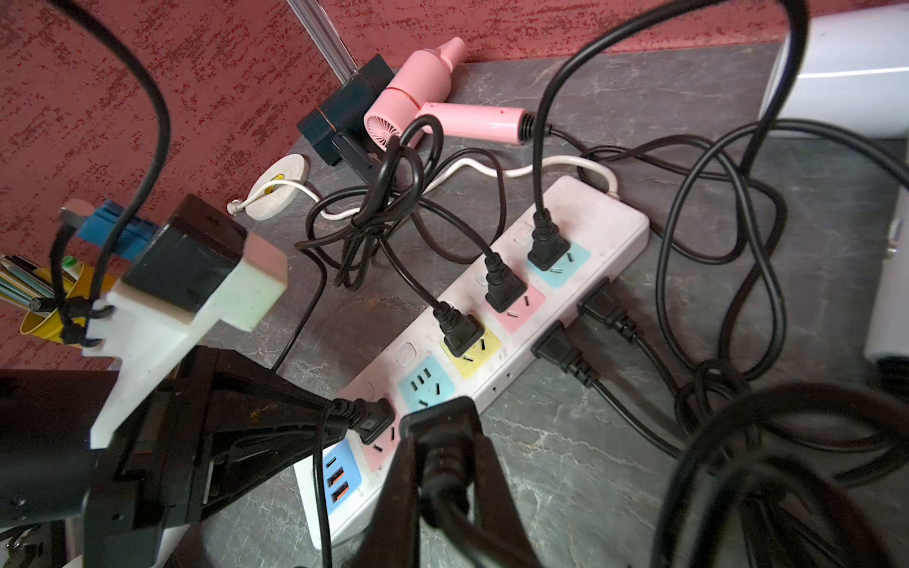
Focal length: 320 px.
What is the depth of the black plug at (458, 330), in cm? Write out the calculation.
Physical size ≈ 3.5 cm
Opposite edges: (436, 308), (472, 344)
Size in the image = √((472 − 436)² + (344 − 308)²) = 51 px
Depth = focal length × physical size ÷ size in the image = 320 × 3.5 ÷ 51 = 22.0 cm
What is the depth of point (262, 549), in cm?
25.0
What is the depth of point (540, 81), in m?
0.380
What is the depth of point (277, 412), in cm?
17.1
